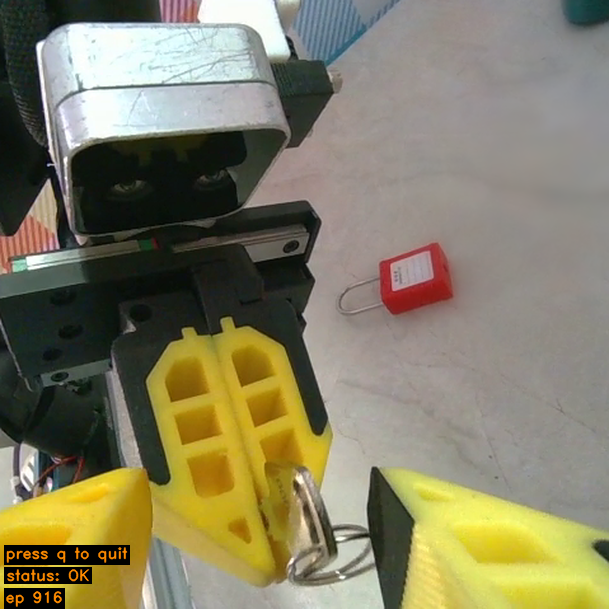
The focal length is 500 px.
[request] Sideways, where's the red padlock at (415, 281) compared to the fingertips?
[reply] Right 11.0 cm
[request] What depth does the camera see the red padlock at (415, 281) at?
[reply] 34.6 cm
